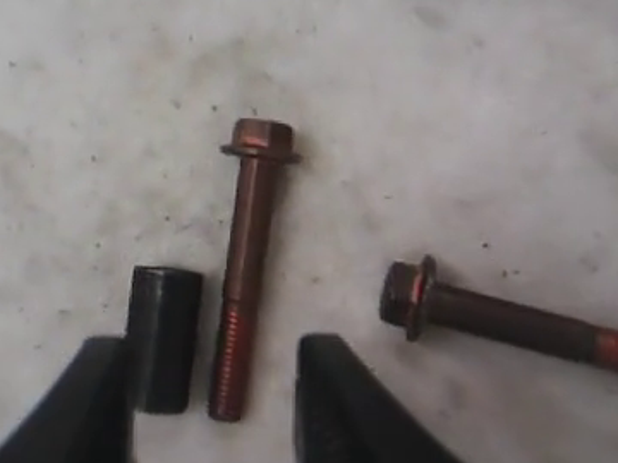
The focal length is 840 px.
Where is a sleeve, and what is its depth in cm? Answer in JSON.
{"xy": [163, 340], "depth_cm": 20.3}
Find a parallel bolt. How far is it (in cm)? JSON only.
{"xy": [246, 254], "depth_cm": 20.7}
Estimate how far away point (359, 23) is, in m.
0.220
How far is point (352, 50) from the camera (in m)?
0.219
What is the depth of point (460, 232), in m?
0.209
